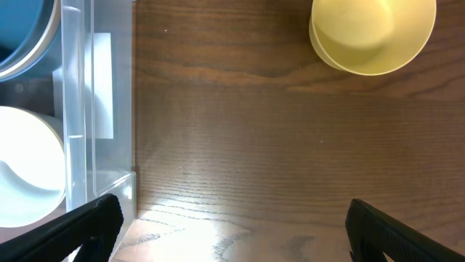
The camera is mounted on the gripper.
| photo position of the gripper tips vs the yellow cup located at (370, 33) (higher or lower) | lower |
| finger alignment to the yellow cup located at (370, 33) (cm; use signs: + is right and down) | (16.1, -6.0) |
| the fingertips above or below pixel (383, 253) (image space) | above |
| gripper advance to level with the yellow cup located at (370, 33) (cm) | 22.1 |
